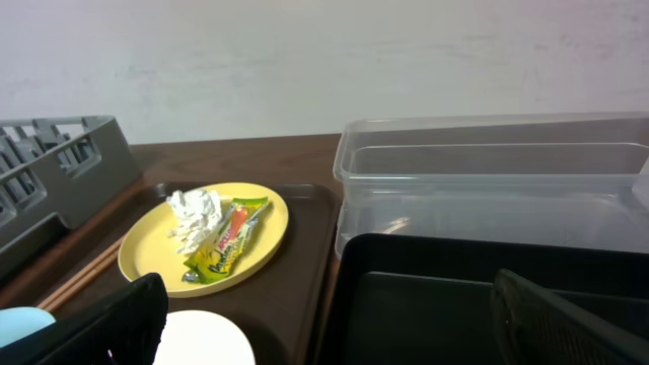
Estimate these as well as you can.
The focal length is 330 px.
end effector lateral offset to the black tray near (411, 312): Right 7.4 cm.
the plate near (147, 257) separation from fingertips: 32.7 cm.
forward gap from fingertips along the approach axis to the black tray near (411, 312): 13.3 cm.
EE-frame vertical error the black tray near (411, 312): Down 14.3 cm.
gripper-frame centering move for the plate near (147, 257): Left 19.1 cm and down 15.2 cm.
